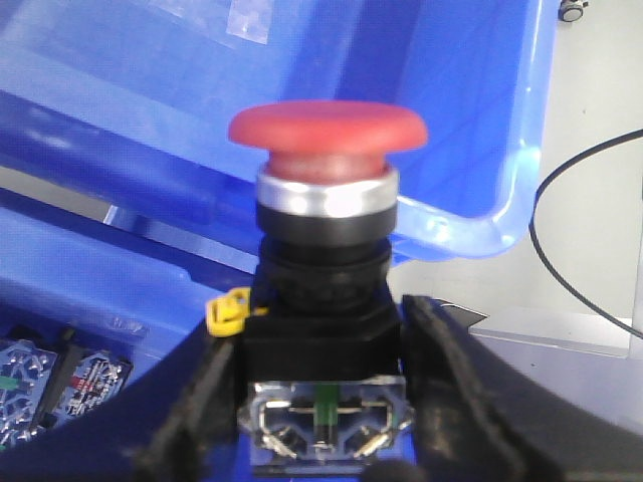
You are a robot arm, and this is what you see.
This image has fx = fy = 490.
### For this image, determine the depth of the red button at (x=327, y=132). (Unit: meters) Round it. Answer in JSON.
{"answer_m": 0.09}

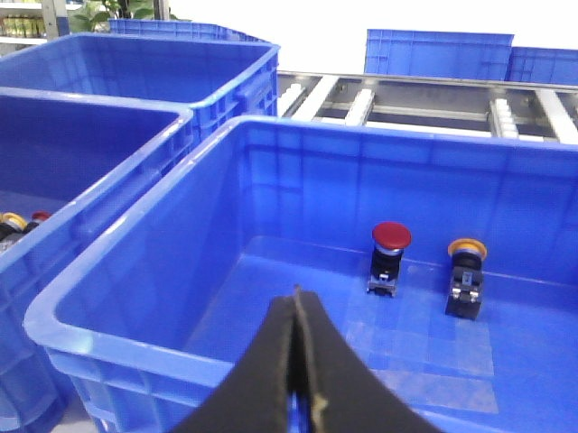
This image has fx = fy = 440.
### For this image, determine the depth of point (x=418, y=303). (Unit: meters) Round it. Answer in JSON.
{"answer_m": 0.45}

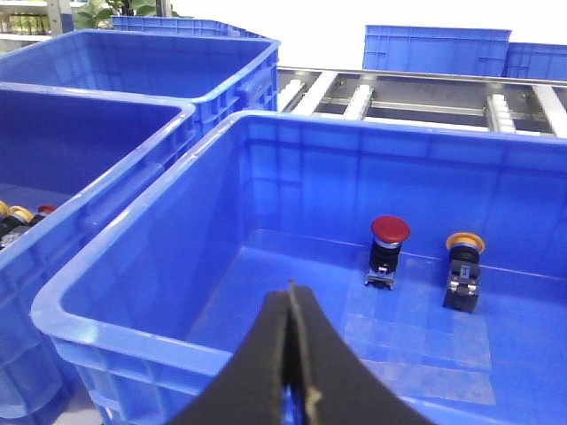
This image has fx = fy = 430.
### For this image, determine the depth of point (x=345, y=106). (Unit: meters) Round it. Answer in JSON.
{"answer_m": 1.05}

